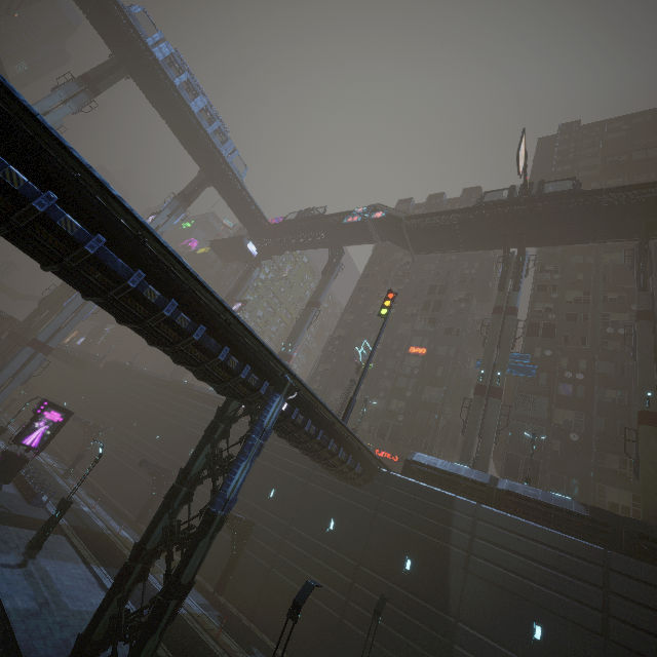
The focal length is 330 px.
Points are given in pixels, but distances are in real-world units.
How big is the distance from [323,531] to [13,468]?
21897mm

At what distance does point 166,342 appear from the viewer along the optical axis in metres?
11.5

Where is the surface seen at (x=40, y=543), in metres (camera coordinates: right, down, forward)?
(-15.15, 11.31, 17.28)

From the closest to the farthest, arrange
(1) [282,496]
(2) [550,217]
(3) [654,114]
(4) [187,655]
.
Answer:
(4) [187,655]
(1) [282,496]
(2) [550,217]
(3) [654,114]

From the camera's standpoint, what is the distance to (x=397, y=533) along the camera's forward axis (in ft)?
68.7

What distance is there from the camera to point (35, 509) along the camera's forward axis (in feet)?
72.6

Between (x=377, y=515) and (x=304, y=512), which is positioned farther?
(x=304, y=512)

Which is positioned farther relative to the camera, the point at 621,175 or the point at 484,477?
the point at 621,175

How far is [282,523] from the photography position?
972 inches

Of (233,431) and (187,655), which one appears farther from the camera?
(233,431)

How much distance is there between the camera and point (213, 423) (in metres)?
15.4

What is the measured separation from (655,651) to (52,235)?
27.1 m

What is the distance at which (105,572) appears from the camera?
18.6 metres

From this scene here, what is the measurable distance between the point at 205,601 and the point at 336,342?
105ft

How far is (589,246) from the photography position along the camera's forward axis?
40.4 m

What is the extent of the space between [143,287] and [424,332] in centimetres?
3664

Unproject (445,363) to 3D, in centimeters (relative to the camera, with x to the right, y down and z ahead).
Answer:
(1404, 427, 3959)

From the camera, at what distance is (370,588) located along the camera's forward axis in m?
19.8

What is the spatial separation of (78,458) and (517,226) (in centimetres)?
4997

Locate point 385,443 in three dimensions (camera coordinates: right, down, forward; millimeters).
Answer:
(6108, 12382, 35219)

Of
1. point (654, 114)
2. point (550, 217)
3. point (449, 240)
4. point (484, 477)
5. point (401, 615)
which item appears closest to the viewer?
point (401, 615)

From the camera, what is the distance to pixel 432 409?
121 ft

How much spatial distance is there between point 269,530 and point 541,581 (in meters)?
17.5
